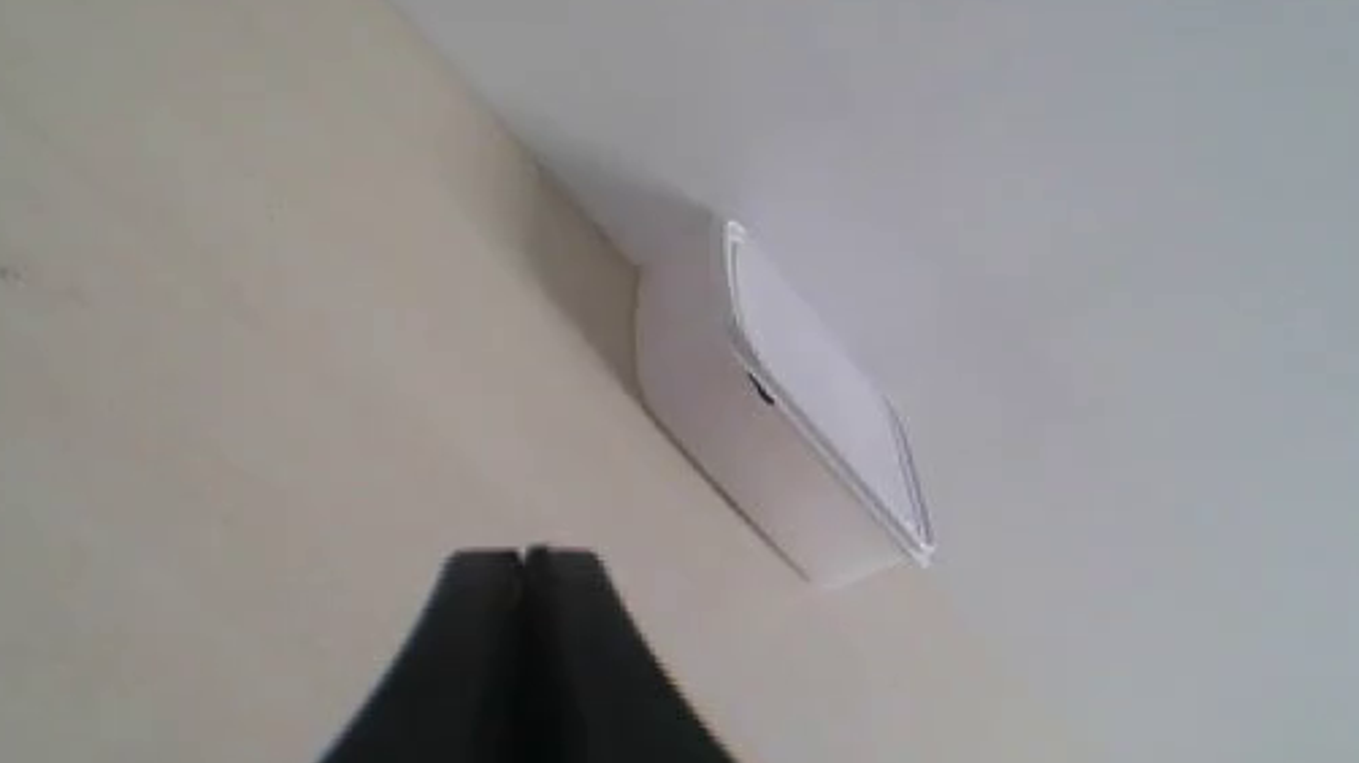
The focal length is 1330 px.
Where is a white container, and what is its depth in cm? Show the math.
Position in the image: (751, 380)
Endpoints: (653, 265), (898, 561)
Size in pixels = √((898 − 653)² + (561 − 265)²) = 384 px
Real size ≈ 19.8 cm
Depth = focal length × real size / size in pixels = 1330 × 19.8 / 384 = 68.6 cm
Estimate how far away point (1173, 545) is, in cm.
83.6
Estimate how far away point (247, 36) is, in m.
0.532
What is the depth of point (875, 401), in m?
0.767
